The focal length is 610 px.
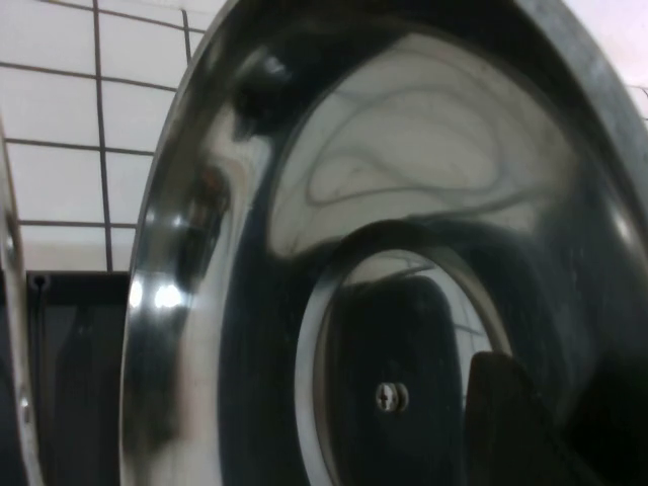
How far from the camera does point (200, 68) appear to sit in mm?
162

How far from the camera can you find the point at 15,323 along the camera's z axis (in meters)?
0.267

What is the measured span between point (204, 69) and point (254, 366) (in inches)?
3.54

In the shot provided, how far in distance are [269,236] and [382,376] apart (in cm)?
5.3

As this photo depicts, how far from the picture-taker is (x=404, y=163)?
15.2cm

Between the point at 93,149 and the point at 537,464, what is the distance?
29.6 cm

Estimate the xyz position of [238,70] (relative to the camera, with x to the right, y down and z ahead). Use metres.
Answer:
(-0.022, -0.048, 0.162)

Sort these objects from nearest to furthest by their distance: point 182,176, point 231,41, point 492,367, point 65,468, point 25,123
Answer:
1. point 492,367
2. point 231,41
3. point 182,176
4. point 65,468
5. point 25,123

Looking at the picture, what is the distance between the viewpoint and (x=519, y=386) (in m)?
0.097

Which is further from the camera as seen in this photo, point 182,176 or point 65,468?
point 65,468

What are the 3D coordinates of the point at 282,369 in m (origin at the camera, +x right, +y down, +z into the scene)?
(-0.012, 0.037, 0.190)

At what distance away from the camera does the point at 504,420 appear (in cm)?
8.7

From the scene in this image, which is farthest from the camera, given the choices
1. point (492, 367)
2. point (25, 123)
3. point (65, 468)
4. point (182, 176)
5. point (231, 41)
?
point (25, 123)

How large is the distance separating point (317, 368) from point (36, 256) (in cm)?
16.8

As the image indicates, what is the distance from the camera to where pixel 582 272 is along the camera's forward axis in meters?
0.105

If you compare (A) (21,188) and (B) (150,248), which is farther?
(A) (21,188)

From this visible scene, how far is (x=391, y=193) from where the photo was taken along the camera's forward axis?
0.522 feet

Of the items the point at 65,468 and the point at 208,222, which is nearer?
the point at 208,222

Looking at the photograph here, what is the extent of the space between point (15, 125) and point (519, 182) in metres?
0.271

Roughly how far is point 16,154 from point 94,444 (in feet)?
0.474

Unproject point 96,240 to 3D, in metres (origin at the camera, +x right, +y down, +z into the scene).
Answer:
(-0.110, -0.005, 0.304)

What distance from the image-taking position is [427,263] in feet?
0.511

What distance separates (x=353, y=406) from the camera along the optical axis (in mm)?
177
